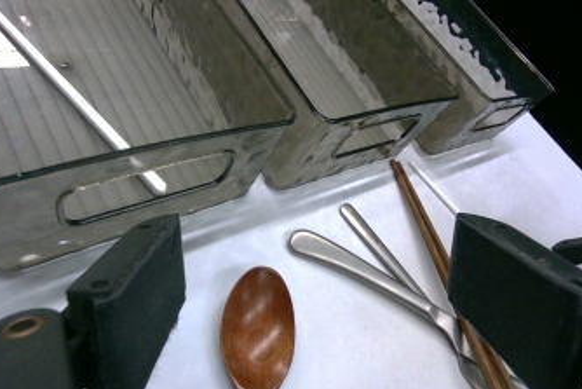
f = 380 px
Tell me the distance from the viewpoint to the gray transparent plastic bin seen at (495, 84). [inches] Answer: 17.1
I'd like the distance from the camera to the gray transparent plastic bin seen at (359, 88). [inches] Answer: 14.9
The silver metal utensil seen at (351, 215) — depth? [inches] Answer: 11.3
